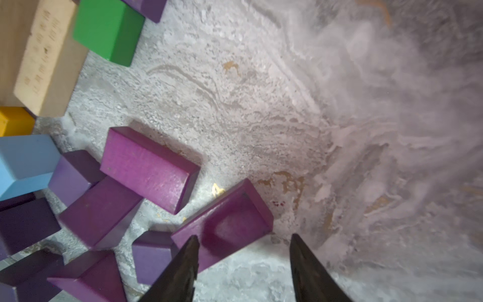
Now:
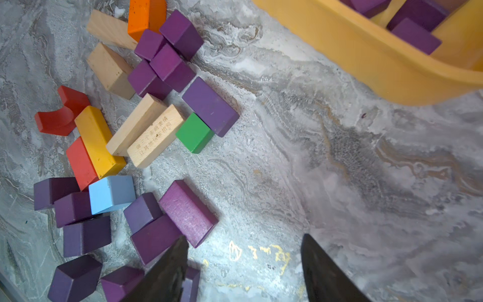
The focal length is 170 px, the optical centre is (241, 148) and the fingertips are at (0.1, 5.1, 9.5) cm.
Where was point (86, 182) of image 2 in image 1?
out of view
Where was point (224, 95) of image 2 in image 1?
out of view
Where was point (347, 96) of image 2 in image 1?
out of view
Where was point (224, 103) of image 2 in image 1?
out of view
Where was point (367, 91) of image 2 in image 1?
out of view
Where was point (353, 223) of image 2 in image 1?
[405, 102]
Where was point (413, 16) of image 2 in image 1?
out of view
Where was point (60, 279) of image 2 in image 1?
out of view
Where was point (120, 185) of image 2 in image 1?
[27, 150]
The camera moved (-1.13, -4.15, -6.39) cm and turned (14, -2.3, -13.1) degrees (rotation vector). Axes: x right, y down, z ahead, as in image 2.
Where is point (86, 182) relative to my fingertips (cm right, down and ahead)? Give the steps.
Same point in image 1: out of view, so can't triangulate
Depth by eye ≈ 20.5 cm
Right of the camera ≈ -18.8 cm
Down from the camera ≈ 3.9 cm
From the fingertips = (right, down, depth) − fingertips = (-18.8, 3.9, 20.5) − (0.1, 5.1, 9.5) = (-18.9, -1.2, 11.0) cm
Between the fingers? no
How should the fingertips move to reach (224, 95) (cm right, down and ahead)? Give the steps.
Same point in image 1: out of view, so can't triangulate
Depth by eye ≈ 18.9 cm
Right of the camera ≈ -1.8 cm
Down from the camera ≈ -5.4 cm
From the fingertips = (right, down, depth) − fingertips = (-1.8, -5.4, 18.9) − (0.1, 5.1, 9.5) = (-1.9, -10.5, 9.4) cm
Between the fingers? no
